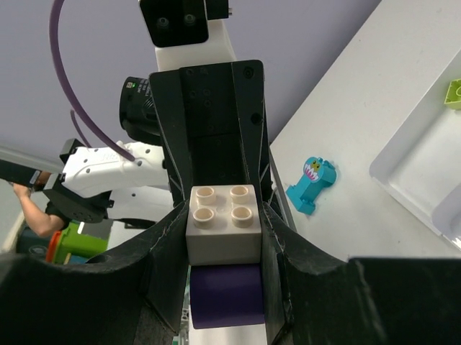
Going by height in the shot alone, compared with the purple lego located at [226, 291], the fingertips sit higher.
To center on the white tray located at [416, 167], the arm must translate right.
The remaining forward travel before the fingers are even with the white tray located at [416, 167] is 7 in.
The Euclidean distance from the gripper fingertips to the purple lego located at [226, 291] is 2 in.
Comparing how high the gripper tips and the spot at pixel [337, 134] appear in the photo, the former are lower.
